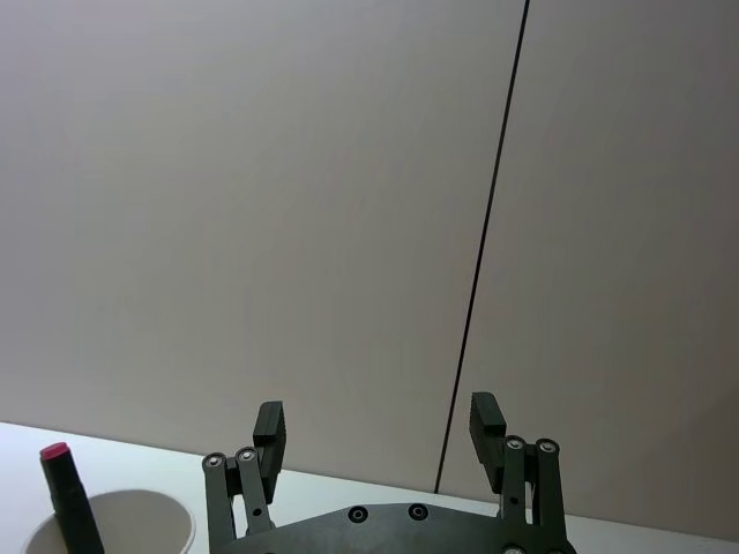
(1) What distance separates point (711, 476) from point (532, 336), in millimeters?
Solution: I'd say 247 millimeters.
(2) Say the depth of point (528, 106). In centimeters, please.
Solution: The camera is 42.2 centimeters from point (528, 106).
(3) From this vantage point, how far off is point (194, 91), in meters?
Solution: Close to 0.443 meters.
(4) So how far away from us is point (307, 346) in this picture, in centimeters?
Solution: Estimated at 49.0 centimeters.
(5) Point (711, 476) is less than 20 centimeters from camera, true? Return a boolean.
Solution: false
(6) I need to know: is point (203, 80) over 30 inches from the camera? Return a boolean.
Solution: false
